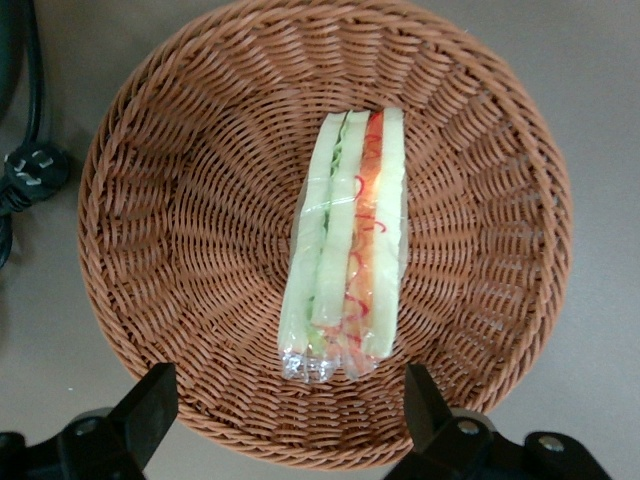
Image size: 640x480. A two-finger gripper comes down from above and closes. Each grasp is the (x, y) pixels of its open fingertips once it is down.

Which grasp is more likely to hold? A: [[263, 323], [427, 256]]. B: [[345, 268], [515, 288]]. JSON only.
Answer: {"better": "A", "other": "finger_hits_object"}

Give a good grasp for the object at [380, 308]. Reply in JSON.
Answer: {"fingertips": [[256, 269], [437, 273]]}

